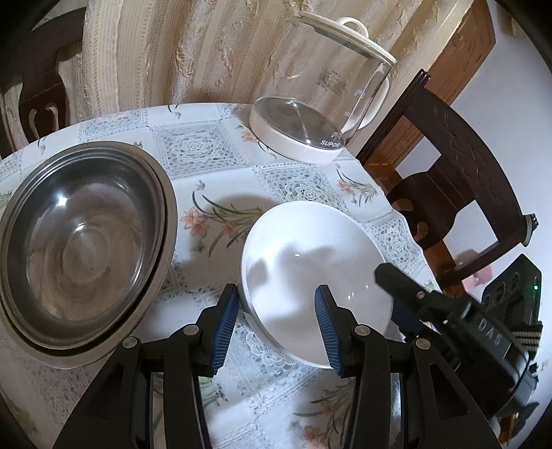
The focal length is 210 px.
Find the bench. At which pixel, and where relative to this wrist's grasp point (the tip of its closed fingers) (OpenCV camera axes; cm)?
[220,144], offset (-6.6, -14.1, 10.1)

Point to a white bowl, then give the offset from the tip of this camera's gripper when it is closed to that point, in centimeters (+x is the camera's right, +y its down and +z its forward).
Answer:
(310, 276), offset (2.9, 0.1, 4.4)

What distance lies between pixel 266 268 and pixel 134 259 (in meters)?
0.101

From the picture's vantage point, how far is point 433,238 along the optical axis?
0.375 m

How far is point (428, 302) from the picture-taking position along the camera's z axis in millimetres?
107

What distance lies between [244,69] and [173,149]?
42.4cm

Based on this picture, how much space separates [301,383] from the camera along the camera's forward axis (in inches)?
5.22

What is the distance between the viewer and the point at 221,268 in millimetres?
159

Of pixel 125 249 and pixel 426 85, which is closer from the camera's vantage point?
pixel 125 249

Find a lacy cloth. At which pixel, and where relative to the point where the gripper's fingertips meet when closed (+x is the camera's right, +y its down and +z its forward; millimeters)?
(297, 183), offset (24, -93, 108)

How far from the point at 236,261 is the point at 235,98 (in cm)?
55.8

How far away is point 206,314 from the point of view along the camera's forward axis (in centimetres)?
8.8

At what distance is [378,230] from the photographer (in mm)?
253

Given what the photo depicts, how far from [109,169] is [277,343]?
166mm

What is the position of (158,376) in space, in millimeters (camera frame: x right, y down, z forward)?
(-79, 95, 102)

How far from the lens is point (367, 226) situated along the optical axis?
0.249 metres

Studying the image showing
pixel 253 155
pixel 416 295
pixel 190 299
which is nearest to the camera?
pixel 416 295

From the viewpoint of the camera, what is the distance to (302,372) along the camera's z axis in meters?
0.137

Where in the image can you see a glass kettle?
(321,101)

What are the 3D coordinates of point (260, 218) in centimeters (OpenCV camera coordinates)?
(-0.9, -0.9, 12.7)

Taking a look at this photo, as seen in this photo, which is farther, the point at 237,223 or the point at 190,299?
the point at 237,223
